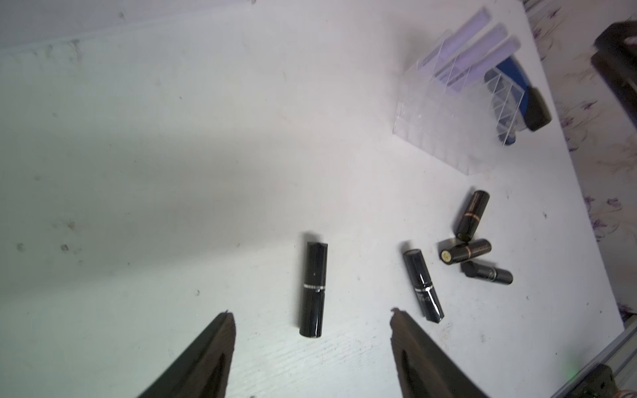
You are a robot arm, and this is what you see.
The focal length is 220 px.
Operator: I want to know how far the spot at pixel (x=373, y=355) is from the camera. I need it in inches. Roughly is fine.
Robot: It's 9 in away.
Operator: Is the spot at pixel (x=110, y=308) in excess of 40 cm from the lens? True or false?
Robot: False
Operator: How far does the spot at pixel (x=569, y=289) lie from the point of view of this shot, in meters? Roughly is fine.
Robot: 0.39 m or so.
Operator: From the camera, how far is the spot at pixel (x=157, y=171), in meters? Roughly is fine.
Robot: Roughly 0.19 m.
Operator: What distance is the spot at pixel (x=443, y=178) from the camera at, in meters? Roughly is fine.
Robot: It's roughly 0.32 m from the lens.
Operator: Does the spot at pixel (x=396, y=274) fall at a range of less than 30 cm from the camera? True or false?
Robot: True
